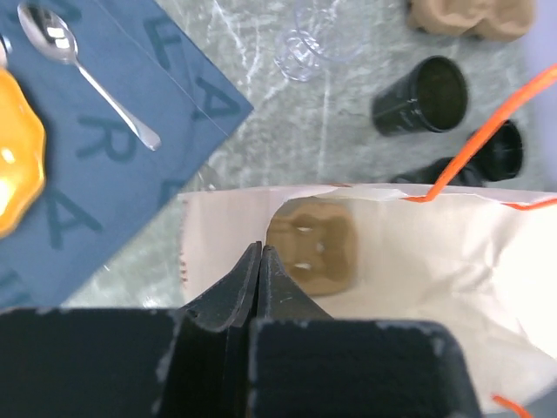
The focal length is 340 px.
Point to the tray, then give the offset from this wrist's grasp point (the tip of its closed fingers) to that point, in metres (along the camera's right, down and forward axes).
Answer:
[311, 248], offset (0.044, 0.024, 0.234)

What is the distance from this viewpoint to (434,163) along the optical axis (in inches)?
16.06

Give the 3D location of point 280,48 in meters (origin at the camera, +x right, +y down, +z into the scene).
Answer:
(0.004, -0.205, 0.427)

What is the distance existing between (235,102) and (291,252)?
0.189 metres

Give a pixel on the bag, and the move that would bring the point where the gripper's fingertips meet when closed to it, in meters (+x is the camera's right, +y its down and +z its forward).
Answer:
(418, 261), offset (0.139, 0.030, 0.172)

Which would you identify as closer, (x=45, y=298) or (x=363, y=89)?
(x=45, y=298)

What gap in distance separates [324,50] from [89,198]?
1.118ft

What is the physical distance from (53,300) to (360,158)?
40.0 centimetres

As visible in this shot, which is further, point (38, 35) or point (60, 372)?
point (38, 35)

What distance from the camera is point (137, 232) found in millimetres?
369

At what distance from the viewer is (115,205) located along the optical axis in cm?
35.9

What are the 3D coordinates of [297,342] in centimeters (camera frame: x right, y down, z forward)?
(0.2, 1.2, 3.2)

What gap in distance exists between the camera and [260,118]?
0.419m

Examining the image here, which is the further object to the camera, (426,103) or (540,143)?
(540,143)

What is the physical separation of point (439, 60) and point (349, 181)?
179 millimetres

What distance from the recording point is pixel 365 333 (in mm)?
33

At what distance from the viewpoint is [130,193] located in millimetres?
365

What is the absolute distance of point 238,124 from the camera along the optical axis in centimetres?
40.6

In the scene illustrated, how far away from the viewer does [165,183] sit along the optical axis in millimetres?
378
